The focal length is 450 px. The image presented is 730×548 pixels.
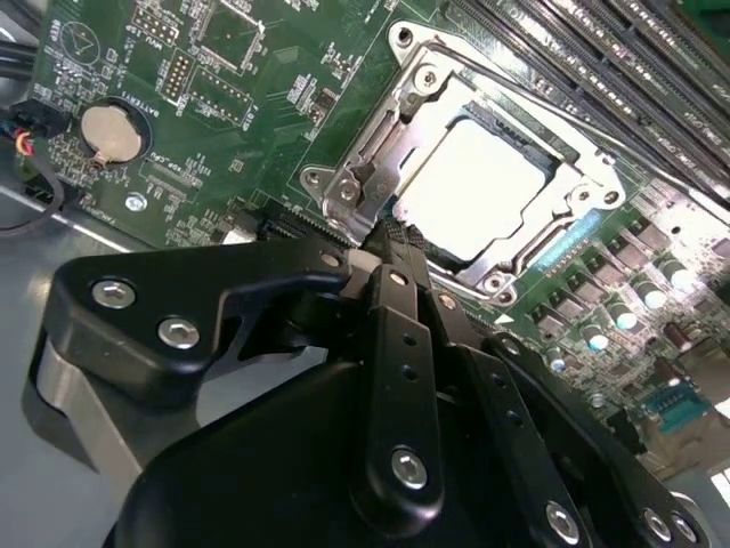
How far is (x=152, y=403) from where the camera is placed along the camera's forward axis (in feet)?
0.222

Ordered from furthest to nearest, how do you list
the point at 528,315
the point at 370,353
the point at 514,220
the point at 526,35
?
the point at 528,315 > the point at 514,220 > the point at 526,35 > the point at 370,353

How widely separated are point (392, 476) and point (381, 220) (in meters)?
0.107

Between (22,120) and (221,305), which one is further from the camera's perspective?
(22,120)

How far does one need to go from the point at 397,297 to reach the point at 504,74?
0.084 meters

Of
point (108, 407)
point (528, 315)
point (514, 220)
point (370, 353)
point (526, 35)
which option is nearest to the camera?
point (108, 407)

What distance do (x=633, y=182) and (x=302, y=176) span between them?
0.119 meters

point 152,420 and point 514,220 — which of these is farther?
point 514,220

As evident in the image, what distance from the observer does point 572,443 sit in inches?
3.77

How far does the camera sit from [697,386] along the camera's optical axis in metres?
0.195

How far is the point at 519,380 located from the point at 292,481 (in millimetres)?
67

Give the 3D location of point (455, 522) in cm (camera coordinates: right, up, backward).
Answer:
(1.3, -3.6, -6.5)

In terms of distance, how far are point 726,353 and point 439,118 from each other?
0.538ft

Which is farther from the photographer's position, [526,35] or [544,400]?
[526,35]

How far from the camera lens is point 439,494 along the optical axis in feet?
0.202

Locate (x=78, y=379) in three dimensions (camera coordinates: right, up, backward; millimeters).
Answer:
(-43, -16, -68)

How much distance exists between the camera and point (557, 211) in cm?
16.7

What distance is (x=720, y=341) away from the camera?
19.9 centimetres

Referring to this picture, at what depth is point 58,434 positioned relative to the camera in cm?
7.7

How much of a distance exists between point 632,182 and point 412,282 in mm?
99

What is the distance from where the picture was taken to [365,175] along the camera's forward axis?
158 mm

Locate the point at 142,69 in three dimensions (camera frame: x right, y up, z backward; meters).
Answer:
(-0.072, 0.066, -0.146)

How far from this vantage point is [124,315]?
0.223ft
